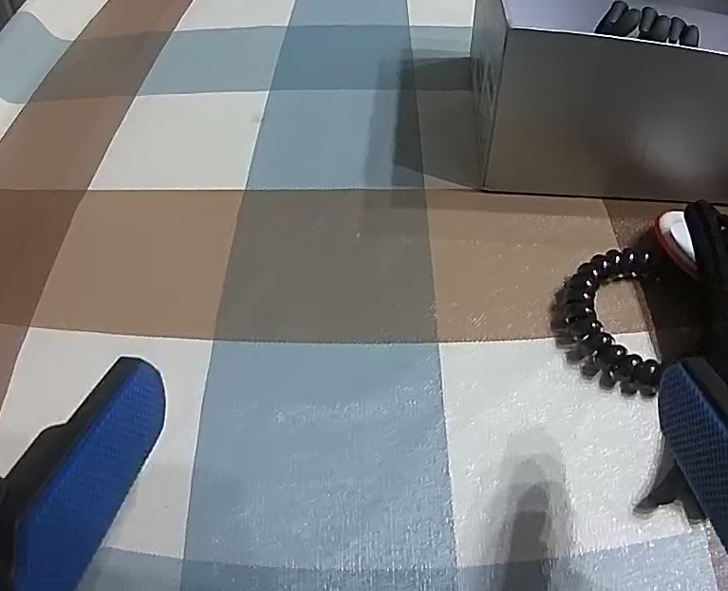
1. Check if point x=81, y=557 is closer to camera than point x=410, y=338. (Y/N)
Y.
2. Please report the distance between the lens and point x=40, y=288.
Roughly 175 millimeters.
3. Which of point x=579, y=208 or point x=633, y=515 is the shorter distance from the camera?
Point x=633, y=515.
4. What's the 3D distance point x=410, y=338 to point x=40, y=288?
Roughly 123 millimeters.
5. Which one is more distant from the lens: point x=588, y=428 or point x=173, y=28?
Point x=173, y=28.
